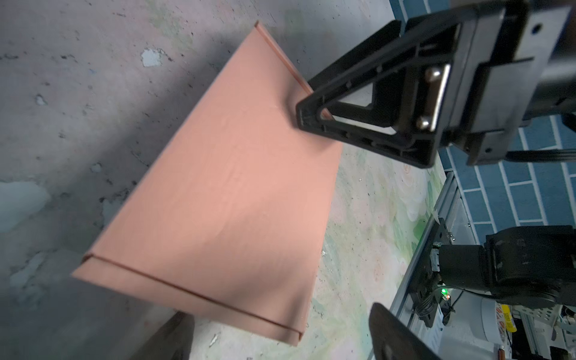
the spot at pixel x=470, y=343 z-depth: 41.8 centimeters
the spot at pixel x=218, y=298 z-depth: 8.4 centimeters
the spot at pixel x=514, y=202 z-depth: 49.0 centimeters
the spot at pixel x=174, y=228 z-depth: 7.9 centimeters
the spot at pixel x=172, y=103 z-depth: 13.4 centimeters
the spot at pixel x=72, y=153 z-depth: 10.2 centimeters
